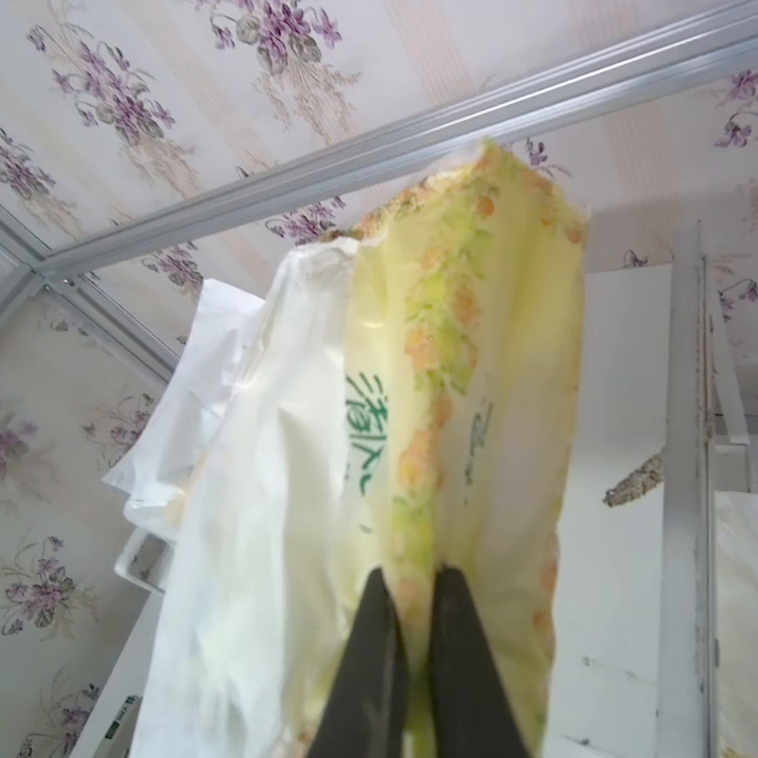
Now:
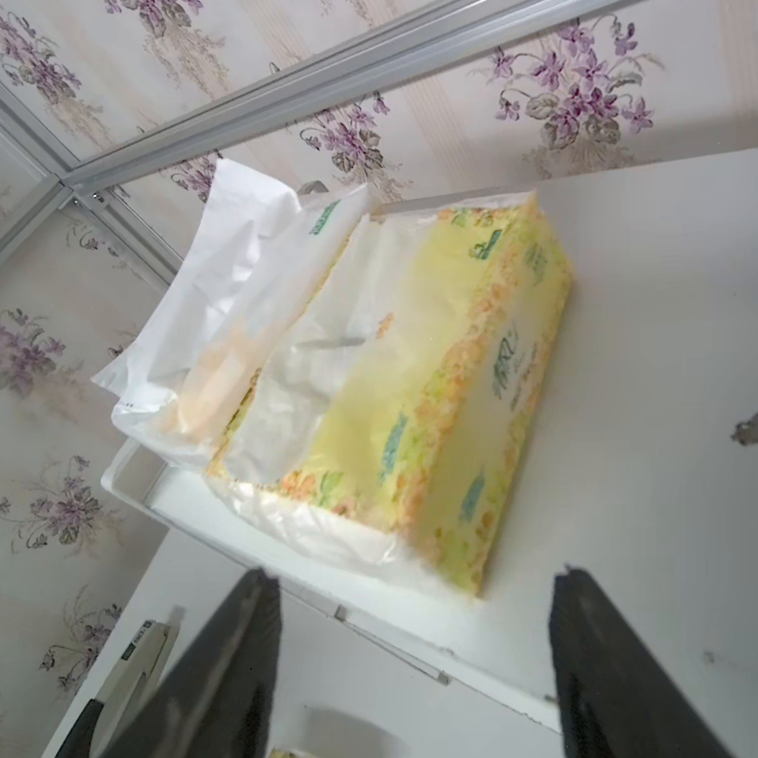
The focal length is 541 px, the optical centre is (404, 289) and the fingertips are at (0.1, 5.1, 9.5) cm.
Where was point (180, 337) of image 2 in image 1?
[181, 438]
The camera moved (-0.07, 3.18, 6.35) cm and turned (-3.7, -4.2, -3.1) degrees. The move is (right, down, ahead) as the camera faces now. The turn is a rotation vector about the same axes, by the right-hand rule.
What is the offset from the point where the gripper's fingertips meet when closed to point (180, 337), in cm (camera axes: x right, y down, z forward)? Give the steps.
Match in image 1: (181, 438)
Lens distortion: small, but non-square pixels can throw off triangulation
Depth ≈ 25.6 cm
Right of the camera ≈ -10.7 cm
Down from the camera ≈ 2.1 cm
Offset = (right, down, depth) - fingertips = (-10.7, 2.1, 25.6) - (0.1, 5.1, 9.5) = (-10.8, -3.0, 16.1) cm
Between the fingers? no
